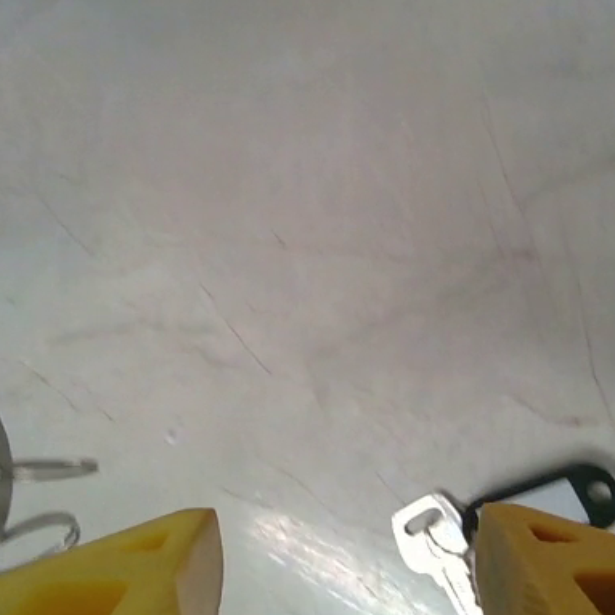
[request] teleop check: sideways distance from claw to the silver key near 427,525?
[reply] Right 2.8 cm
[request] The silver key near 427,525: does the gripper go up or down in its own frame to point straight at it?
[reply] Down
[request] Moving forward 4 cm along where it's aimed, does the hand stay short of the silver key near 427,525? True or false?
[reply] True
